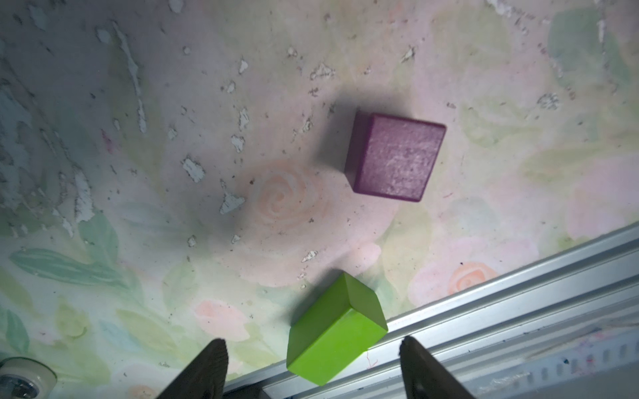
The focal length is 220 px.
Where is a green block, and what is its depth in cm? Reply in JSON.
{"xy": [340, 326], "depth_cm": 11.9}
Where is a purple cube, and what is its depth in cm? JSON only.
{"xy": [393, 148], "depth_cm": 8.3}
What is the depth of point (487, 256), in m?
0.137
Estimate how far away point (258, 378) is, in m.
0.182
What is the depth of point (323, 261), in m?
0.137
